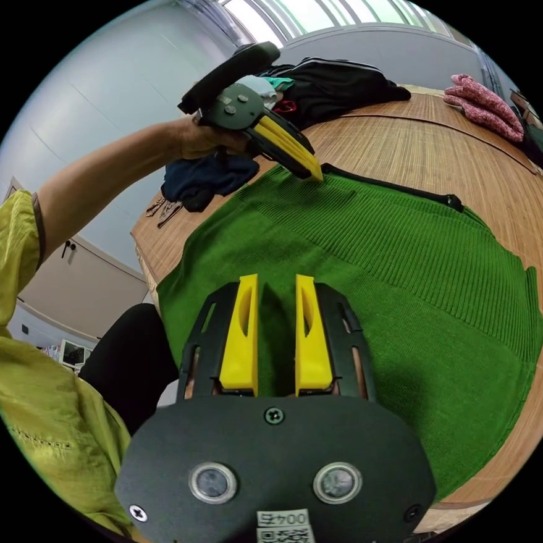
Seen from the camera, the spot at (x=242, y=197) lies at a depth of 33 centimeters.
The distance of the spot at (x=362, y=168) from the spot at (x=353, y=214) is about 15 centimeters.
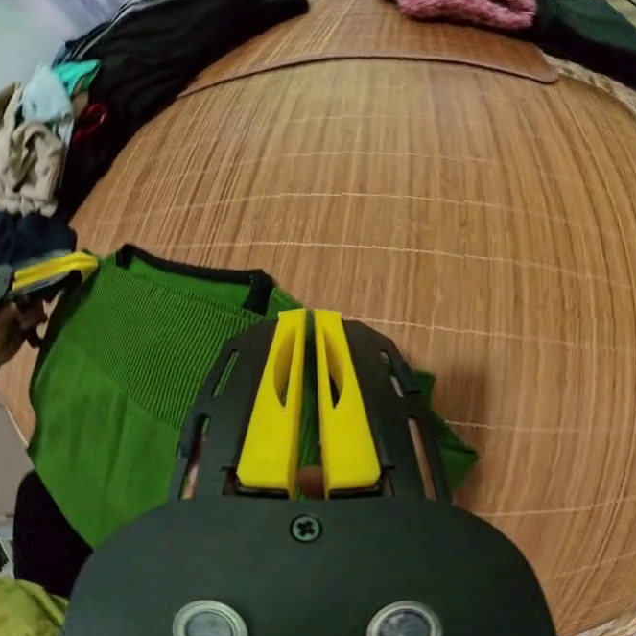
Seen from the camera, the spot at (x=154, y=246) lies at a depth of 30 centimeters.
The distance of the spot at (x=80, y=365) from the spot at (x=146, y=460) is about 17 centimeters.
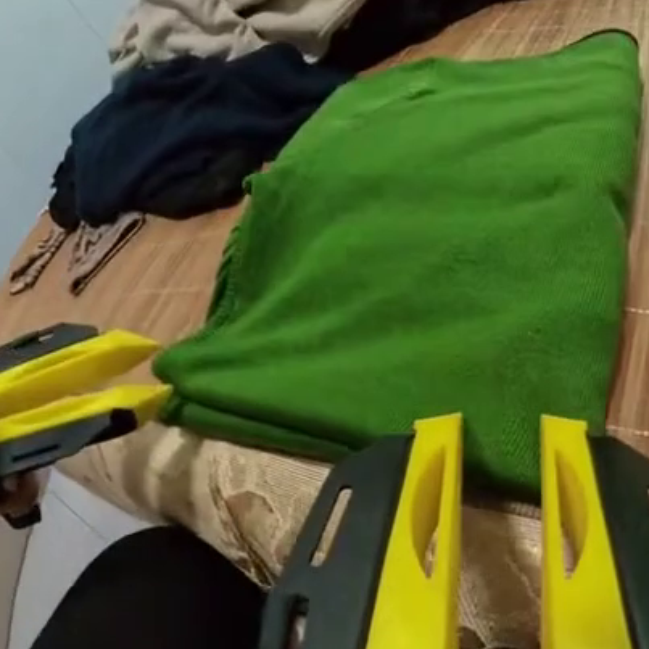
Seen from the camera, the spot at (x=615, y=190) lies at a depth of 21 centimeters.
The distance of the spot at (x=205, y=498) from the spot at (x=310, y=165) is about 24 centimeters.
